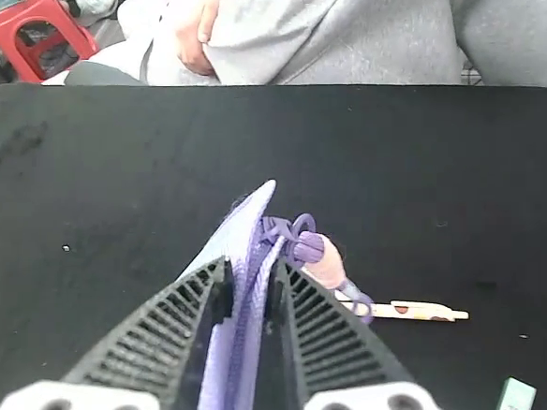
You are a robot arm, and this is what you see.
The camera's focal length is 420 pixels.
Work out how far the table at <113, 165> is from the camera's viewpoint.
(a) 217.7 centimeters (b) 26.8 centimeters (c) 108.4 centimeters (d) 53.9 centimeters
d

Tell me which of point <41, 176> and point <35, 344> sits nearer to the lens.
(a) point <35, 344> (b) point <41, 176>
a

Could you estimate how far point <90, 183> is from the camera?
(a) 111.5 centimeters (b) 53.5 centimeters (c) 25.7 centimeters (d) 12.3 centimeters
b

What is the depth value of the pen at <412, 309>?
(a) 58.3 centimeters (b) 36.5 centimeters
b

